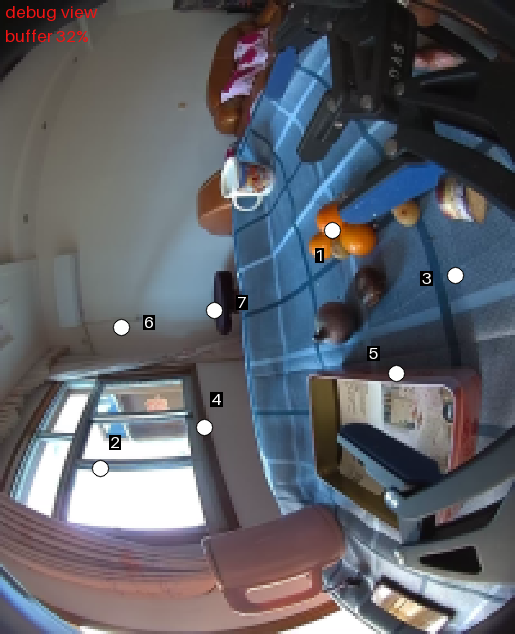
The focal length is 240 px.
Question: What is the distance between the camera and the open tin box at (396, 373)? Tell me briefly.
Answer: Looks like 18.2 centimeters.

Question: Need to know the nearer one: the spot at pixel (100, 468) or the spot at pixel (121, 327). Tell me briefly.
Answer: The spot at pixel (100, 468).

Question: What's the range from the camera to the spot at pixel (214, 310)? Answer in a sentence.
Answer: It's about 245.8 centimeters away.

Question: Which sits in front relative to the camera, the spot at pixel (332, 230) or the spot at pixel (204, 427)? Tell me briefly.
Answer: The spot at pixel (332, 230), by the look of it.

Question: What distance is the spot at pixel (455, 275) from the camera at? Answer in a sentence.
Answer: I'd say 14.5 centimeters.

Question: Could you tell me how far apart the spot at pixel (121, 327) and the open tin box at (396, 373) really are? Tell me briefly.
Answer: roughly 275.8 centimeters

